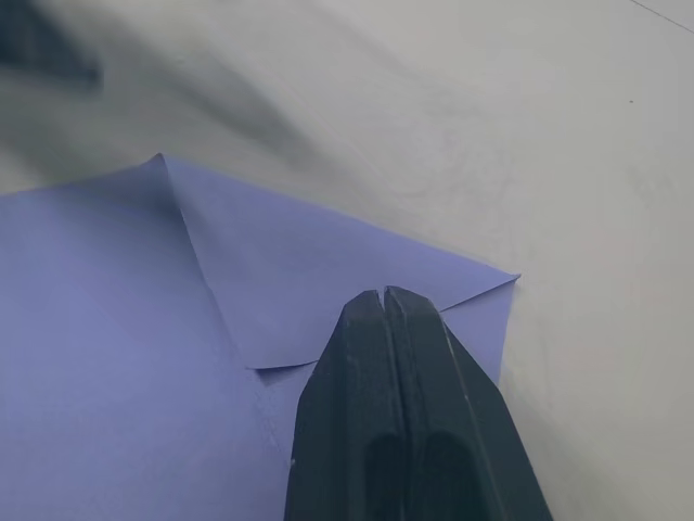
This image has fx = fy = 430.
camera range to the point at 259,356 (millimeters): 93
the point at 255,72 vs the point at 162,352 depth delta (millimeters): 64
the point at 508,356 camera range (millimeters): 104
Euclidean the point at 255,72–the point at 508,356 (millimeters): 128
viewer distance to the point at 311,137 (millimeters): 143
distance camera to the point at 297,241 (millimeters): 112
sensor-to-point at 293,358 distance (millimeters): 94
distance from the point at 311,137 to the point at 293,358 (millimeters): 80
